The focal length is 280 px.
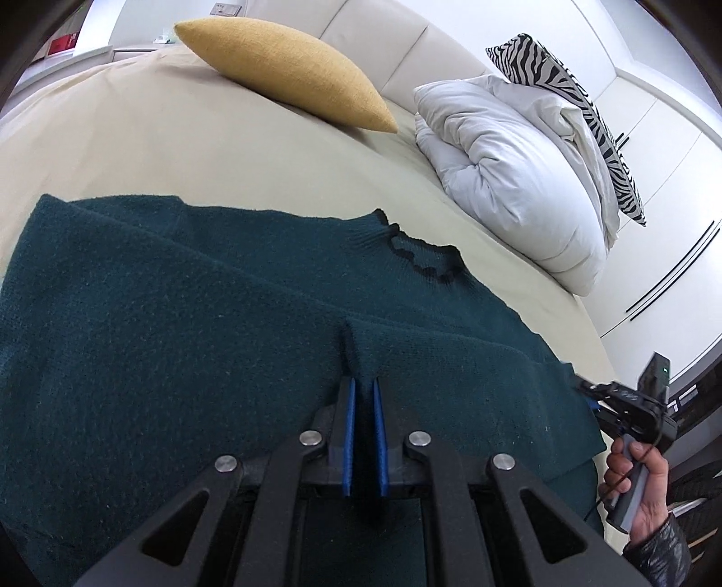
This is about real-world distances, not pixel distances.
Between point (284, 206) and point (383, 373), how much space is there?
0.13 m

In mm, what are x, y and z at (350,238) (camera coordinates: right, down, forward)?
(-8, -47, 175)

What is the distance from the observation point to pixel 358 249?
175 millimetres

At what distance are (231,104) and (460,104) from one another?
0.45 meters

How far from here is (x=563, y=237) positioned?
0.41 metres

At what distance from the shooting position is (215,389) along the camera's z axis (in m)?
0.08

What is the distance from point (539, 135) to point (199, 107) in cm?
54.1

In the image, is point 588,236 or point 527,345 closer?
point 527,345

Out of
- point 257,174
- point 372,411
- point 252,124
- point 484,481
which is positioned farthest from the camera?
point 252,124

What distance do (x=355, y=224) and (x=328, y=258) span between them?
0.146ft

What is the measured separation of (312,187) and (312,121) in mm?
212

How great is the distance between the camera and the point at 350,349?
124mm

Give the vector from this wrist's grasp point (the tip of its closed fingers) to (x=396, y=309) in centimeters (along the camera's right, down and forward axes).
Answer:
(2.1, -3.6, 3.4)

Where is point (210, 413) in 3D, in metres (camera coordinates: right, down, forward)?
(-0.050, 0.034, 0.077)

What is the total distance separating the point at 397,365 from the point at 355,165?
252 mm

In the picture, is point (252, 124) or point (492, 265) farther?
point (492, 265)

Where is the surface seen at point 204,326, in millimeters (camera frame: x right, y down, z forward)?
(-58, 6, 90)

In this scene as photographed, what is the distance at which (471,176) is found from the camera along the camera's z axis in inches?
16.99

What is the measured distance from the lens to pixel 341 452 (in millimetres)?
72

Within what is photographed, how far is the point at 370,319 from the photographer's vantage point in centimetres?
14.4

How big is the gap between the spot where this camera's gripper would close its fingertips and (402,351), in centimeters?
2.6

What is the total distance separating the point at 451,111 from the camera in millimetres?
453

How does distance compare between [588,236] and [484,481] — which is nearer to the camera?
[484,481]

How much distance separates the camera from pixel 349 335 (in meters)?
0.13

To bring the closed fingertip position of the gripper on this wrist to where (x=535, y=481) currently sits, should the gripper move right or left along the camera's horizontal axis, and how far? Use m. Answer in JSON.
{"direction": "right", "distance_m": 0.047}

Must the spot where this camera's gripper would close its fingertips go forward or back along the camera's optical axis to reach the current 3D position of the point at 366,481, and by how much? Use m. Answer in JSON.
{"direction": "back", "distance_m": 0.039}

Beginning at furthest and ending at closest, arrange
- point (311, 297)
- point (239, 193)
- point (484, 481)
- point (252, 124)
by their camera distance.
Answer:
point (252, 124) > point (239, 193) > point (311, 297) > point (484, 481)
